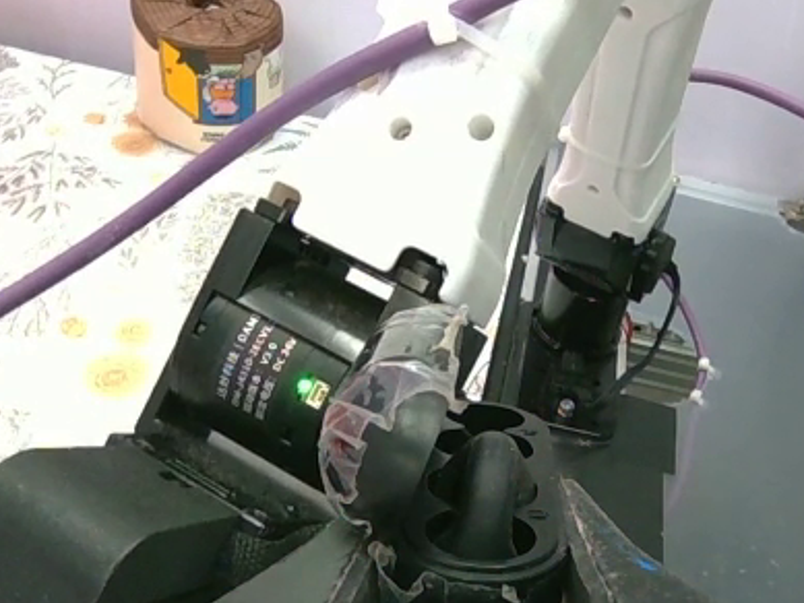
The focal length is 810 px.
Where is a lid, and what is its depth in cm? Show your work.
Location: (213, 11)
Edges: (133, 14), (282, 14)
Apparent span = 282 - 133 = 149 px
Real span: about 11.4 cm
Distance = focal length * real span / apparent span = 810 * 11.4 / 149 = 62.0 cm
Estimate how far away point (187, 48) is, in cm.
62.3
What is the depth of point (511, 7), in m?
0.214
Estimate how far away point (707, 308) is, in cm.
68.4
